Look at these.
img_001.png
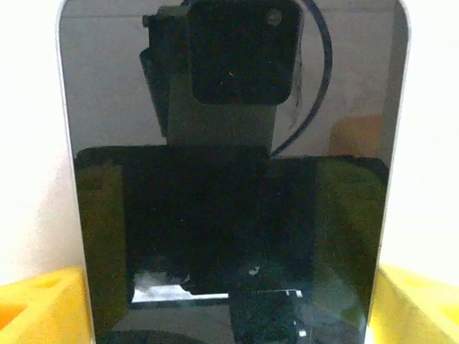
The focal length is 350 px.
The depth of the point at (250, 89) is 0.075 metres.
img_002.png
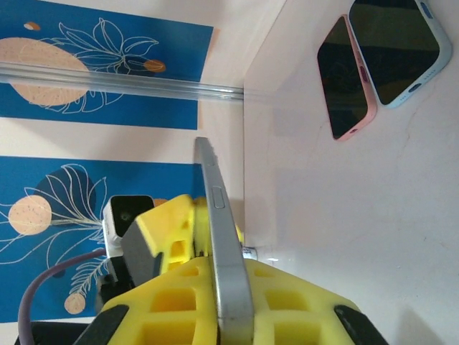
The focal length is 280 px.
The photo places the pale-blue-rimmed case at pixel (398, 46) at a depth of 0.262 metres.
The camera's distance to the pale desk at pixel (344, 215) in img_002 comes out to 0.350 metres.
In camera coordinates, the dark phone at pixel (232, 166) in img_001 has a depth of 0.080 metres.
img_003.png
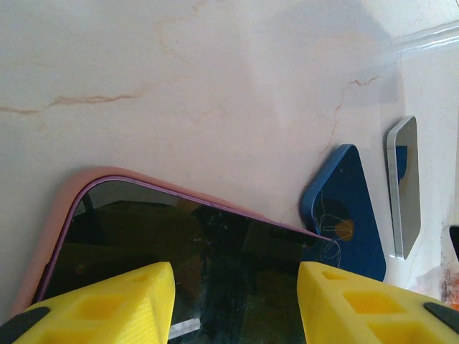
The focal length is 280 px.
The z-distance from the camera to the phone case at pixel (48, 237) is 0.080 metres.
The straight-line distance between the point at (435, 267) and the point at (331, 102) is 0.408 metres.
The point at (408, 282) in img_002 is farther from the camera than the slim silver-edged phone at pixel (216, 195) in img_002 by 0.146 metres.
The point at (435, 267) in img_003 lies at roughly 0.443 metres from the camera.
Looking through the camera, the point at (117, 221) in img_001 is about 0.083 metres away.
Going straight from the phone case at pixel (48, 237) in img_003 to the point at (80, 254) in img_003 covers 0.011 metres.
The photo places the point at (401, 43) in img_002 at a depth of 0.258 metres.
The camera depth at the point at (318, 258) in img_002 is 0.404 metres.
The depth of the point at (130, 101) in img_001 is 0.075 metres.
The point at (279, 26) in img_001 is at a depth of 0.071 metres.
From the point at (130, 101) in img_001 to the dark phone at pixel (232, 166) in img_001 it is 0.026 metres.
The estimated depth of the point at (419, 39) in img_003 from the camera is 0.337 metres.
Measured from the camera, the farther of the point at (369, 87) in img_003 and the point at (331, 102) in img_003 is the point at (369, 87) in img_003.
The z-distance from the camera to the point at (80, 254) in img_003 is 0.078 metres.
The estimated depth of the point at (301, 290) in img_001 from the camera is 0.091 metres.
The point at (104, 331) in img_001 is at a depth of 0.091 metres.
